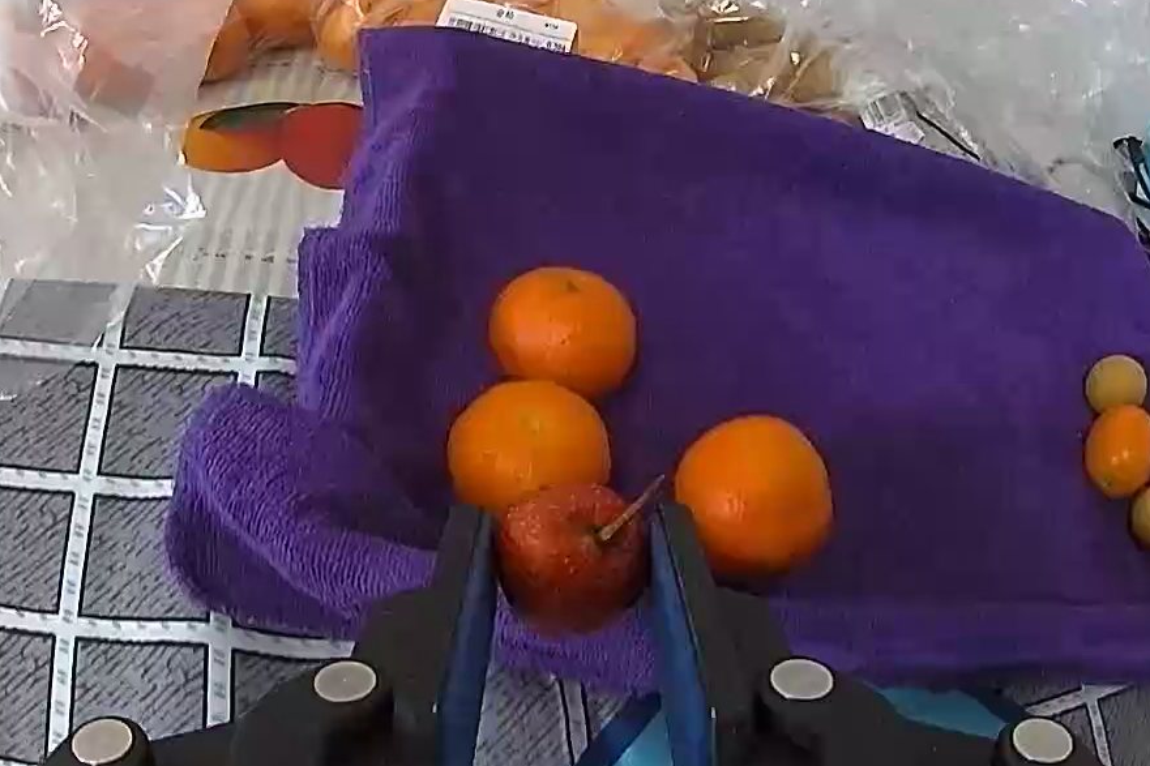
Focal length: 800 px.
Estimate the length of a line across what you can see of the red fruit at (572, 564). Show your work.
Physical size ≈ 2.2 cm
Endpoints: (562, 485), (581, 630)
Size in pixels = √((581 − 562)² + (630 − 485)²) = 146 px
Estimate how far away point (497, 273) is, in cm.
25.4
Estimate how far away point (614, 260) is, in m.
0.272
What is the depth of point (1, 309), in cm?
19.7
